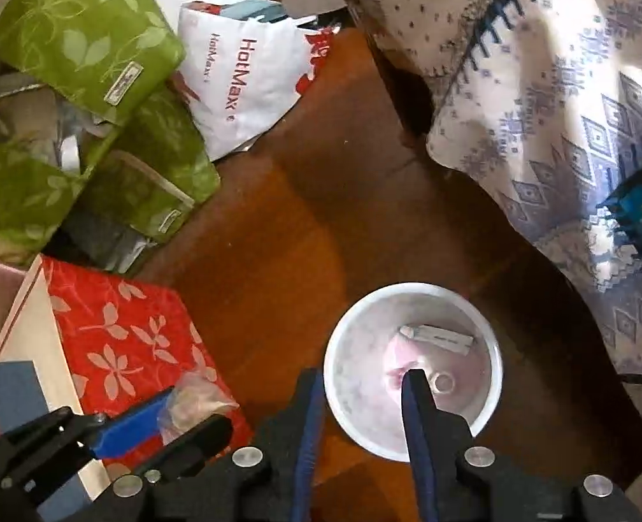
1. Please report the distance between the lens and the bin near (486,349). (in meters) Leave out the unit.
0.351
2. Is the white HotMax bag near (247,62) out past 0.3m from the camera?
Yes
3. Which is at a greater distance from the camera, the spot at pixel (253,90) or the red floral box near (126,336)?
spot at pixel (253,90)
